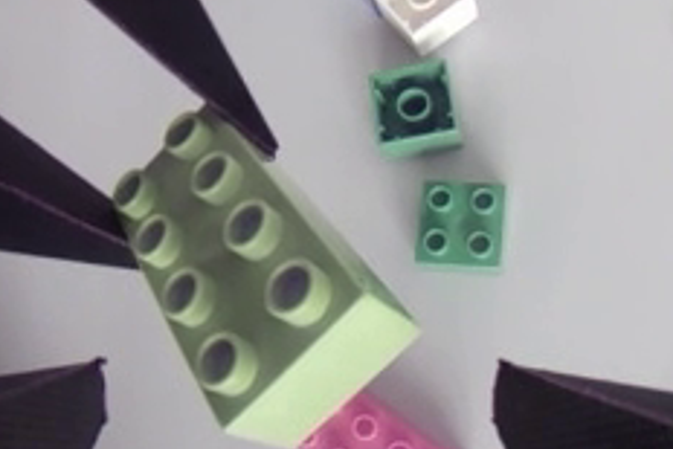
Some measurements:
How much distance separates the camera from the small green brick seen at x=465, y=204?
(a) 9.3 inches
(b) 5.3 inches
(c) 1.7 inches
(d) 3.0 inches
(a)
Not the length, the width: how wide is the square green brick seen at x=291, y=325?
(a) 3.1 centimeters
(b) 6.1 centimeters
(a)
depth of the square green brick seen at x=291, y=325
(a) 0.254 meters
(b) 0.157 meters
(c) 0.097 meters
(c)
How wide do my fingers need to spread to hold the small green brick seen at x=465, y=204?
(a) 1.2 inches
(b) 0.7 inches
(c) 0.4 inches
(a)
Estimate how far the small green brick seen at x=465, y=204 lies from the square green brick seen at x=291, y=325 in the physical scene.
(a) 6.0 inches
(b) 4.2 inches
(a)
